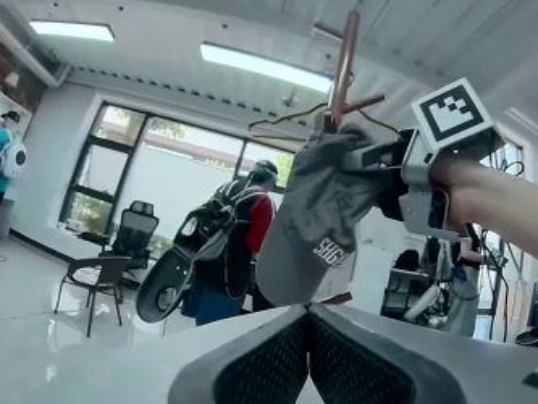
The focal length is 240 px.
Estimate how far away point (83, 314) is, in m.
1.667
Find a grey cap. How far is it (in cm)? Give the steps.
Location: (311, 236)
Endpoints: (282, 202), (354, 229)
Apparent size = √((354 − 282)² + (229 − 202)²) = 77 px
Actual size ≈ 10.4 cm
Depth = focal length × actual size ÷ apparent size = 240 × 10.4 ÷ 77 = 32.4 cm
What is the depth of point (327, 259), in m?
0.316
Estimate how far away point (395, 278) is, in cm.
334.4
